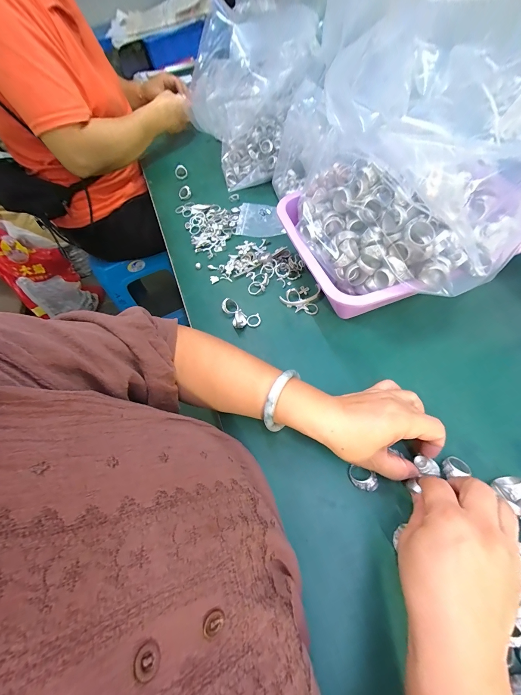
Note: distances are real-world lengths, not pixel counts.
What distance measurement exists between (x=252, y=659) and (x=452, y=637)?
0.120 meters

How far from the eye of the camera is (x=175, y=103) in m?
0.596

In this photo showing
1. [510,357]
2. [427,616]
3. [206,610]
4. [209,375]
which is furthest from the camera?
[510,357]

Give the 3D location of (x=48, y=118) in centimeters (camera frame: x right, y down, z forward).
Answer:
(-37.3, -40.4, 47.4)

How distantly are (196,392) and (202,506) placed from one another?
0.122 meters

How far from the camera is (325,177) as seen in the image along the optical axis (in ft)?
1.147

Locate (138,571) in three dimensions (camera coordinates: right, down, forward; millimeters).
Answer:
(-65, 119, 143)

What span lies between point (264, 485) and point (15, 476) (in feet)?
0.663

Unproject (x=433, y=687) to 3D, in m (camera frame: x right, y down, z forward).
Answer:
(0.100, 0.196, 0.155)

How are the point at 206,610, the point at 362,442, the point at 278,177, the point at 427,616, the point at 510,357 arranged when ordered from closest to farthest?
the point at 206,610, the point at 427,616, the point at 362,442, the point at 510,357, the point at 278,177

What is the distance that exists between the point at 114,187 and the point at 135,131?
0.166 metres

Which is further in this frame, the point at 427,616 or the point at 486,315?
the point at 486,315

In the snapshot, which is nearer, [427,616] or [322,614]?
[427,616]

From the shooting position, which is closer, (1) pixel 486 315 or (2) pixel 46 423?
(2) pixel 46 423

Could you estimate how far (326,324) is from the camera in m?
0.380

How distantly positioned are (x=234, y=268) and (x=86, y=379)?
301 mm

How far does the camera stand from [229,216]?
0.501 meters

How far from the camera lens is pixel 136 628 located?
13.4cm

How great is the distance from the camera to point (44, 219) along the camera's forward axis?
2.163 ft

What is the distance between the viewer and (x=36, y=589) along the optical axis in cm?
11.8

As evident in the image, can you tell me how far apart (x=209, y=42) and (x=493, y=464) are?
0.705 m

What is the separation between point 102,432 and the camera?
0.556 feet

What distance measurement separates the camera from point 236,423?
31.5 centimetres
